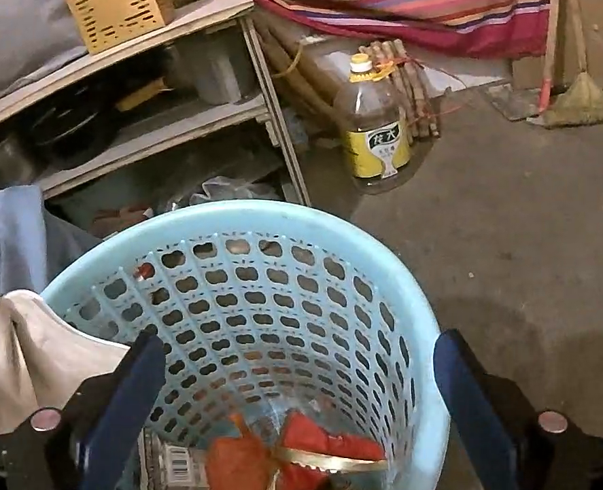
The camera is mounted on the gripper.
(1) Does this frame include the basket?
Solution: yes
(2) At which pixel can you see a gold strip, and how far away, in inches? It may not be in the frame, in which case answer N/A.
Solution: x=330, y=463, 10.6 inches
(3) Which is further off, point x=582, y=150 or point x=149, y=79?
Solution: point x=582, y=150
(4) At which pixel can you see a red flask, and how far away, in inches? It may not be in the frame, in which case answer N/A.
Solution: N/A
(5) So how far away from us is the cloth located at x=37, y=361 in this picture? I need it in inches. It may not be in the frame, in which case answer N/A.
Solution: 6.0 inches
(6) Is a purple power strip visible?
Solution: no
